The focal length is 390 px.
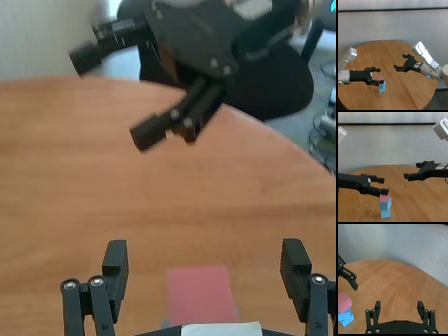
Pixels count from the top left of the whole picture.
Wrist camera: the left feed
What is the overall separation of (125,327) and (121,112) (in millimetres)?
251

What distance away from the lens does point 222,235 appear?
323 mm

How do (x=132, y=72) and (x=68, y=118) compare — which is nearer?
(x=68, y=118)

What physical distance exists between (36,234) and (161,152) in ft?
0.47

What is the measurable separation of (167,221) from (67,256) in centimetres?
8.4

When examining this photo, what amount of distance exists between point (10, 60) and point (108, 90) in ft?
1.27

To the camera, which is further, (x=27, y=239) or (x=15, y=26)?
(x=15, y=26)

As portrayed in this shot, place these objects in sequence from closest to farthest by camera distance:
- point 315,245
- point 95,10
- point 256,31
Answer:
1. point 256,31
2. point 315,245
3. point 95,10

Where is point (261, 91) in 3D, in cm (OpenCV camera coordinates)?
(27.3, -22.4, 112.8)

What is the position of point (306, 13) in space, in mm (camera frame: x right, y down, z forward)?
(97, -108, 265)

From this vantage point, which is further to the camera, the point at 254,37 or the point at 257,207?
the point at 257,207

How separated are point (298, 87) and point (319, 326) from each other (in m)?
1.11

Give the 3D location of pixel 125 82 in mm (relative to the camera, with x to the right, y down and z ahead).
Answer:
(-54, -110, 499)

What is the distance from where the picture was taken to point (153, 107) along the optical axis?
1.502ft

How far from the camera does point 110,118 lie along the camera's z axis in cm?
44.1

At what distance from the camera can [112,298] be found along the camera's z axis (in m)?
0.14

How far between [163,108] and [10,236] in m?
0.22

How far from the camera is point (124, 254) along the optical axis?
16.1 centimetres

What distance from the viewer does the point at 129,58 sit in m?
1.44

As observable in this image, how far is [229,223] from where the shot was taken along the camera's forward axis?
0.33 m

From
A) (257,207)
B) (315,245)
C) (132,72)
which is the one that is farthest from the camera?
(132,72)

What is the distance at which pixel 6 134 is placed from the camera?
415 millimetres

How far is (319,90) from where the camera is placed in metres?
1.92
